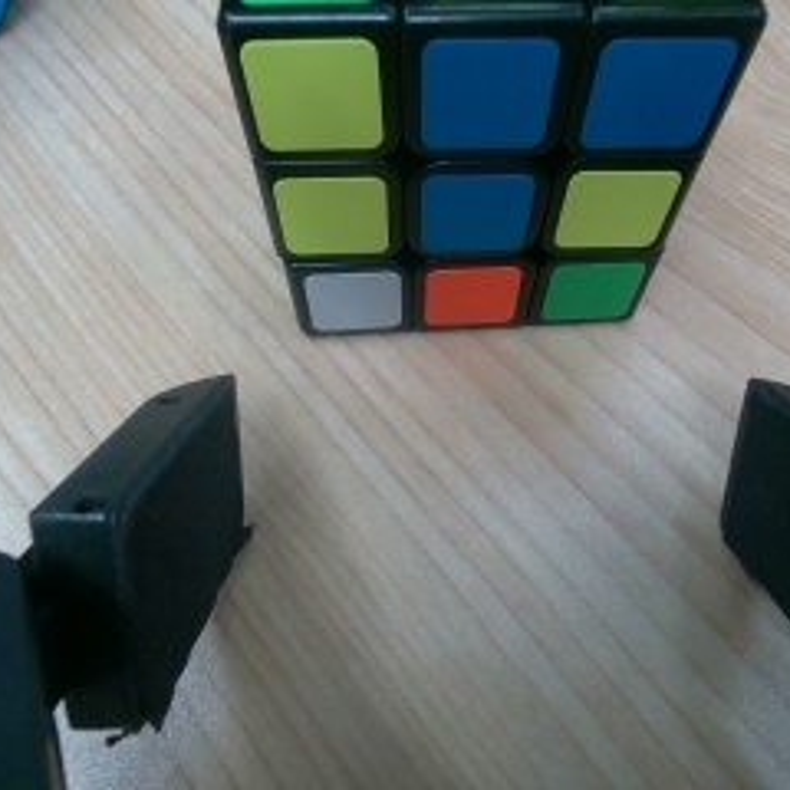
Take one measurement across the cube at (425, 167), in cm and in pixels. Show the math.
Physical size ≈ 5.1 cm
Opposite edges: (255, 167), (696, 167)
Apparent size = 696 - 255 = 441 px
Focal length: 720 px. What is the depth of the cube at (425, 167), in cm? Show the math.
Distance from the camera = focal length · physical size / apparent size = 720 · 5.1 / 441 = 8.3 cm
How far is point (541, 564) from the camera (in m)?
0.101
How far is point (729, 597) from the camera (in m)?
0.099
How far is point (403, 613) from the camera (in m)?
0.098
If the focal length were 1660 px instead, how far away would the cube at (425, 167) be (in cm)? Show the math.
Distance from the camera = focal length · physical size / apparent size = 1660 · 5.1 / 441 = 19.2 cm
